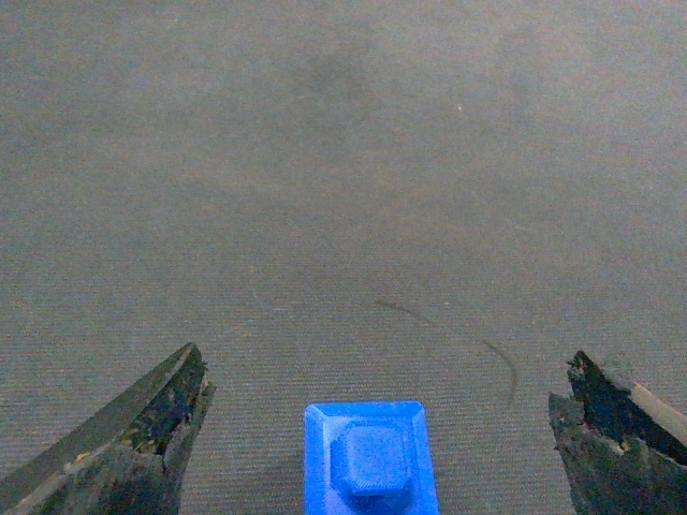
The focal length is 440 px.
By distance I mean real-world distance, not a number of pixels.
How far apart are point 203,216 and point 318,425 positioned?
8.19 inches

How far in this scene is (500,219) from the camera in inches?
13.11

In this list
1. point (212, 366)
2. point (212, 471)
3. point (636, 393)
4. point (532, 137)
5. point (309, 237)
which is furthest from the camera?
point (532, 137)

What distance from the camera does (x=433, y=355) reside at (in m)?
0.254

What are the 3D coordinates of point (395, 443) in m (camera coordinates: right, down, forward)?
(0.014, 0.058, 0.142)

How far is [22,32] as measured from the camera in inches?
18.37

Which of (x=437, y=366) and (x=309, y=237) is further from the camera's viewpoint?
(x=309, y=237)

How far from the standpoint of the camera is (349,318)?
0.265 meters

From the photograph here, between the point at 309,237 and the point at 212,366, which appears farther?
the point at 309,237

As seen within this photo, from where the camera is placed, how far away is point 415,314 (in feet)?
0.887

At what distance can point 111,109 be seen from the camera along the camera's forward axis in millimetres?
391

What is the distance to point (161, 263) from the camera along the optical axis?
283 millimetres

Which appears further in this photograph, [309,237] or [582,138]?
[582,138]

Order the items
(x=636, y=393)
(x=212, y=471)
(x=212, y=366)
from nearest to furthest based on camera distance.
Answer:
(x=636, y=393), (x=212, y=471), (x=212, y=366)

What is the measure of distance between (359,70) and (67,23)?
33.7 cm

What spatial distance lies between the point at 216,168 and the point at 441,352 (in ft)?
0.745

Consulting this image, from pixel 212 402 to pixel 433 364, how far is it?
0.405ft

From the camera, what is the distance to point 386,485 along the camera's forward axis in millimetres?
132

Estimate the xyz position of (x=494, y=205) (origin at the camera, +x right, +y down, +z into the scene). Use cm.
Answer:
(11.1, -5.0, 34.3)

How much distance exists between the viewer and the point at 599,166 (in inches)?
15.31

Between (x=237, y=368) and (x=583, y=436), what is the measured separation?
18.9 centimetres

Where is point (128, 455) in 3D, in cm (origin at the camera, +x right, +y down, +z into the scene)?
(-3.7, 3.1, 7.1)

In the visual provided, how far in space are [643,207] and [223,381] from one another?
1.148 ft
